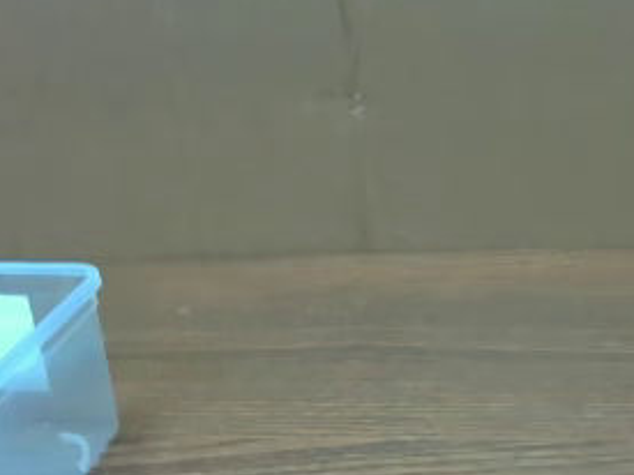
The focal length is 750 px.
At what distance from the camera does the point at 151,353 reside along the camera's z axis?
531mm

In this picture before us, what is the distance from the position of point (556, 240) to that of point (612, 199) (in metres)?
0.06

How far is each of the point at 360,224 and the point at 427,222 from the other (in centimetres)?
5.6

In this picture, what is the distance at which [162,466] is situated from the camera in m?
0.41

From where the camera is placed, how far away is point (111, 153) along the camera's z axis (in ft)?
2.16

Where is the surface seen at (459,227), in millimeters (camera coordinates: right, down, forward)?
(120, -9, 614)

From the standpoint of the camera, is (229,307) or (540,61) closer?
(540,61)

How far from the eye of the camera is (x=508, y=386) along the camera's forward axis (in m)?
0.43

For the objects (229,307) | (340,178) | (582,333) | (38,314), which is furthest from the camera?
(340,178)

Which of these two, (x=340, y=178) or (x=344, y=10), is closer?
(x=344, y=10)

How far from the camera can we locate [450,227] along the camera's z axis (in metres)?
0.62

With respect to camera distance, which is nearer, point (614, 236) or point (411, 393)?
point (411, 393)

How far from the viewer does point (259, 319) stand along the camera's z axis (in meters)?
0.56

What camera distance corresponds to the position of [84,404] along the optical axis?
1.343 ft

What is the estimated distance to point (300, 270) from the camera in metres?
0.63

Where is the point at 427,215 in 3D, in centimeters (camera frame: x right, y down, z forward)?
(9.3, -1.8, 61.7)

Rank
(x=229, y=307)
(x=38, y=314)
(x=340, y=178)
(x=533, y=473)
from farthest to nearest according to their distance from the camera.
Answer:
(x=340, y=178) > (x=229, y=307) > (x=38, y=314) > (x=533, y=473)

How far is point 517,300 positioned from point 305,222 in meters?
0.20

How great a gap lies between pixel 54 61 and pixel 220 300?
9.23 inches

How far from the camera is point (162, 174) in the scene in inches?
25.84

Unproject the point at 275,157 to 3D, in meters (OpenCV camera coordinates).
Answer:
(-0.031, -0.064, 0.628)

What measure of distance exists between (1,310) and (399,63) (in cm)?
32.1

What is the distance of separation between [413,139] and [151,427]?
0.965 ft
